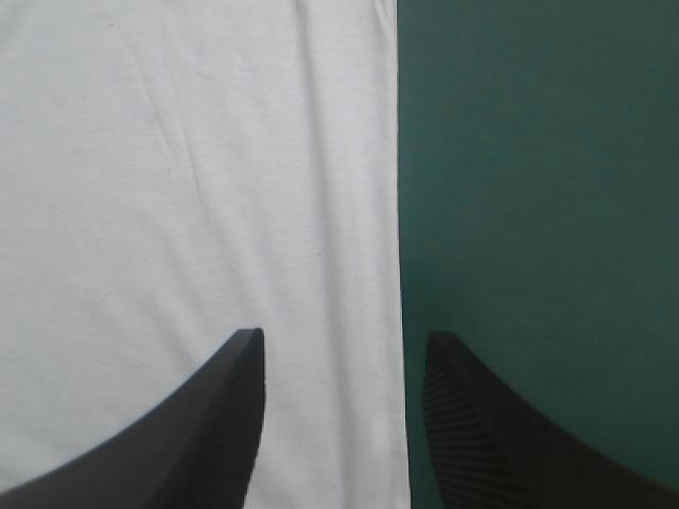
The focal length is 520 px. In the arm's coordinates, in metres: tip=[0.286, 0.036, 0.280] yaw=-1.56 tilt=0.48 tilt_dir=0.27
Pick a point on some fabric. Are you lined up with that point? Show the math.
Fabric: pixel (198, 147)
Where the gripper would land: (380, 315)
Error right in the picture ≈ -0.116 m
Error up in the picture ≈ 0.102 m
Picture right, in the arm's axes = (cos(yaw), sin(yaw)) = (cos(-1.56), sin(-1.56)) = (0.011, -1.000)
Picture up, in the arm's axes = (-sin(yaw), cos(yaw)) = (1.000, 0.011)
Move = error right · picture right + error up · picture up = -0.116 · (0.011, -1.000) + 0.102 · (1.000, 0.011) = (0.101, 0.117) m
Target = tip + move = (0.286, 0.036) + (0.101, 0.117) = (0.387, 0.153) m
Length of the move = √(0.101² + 0.117²) = 0.155 m
Lined up (within 0.02 m)? 0.155 ≥ 0.02, so no
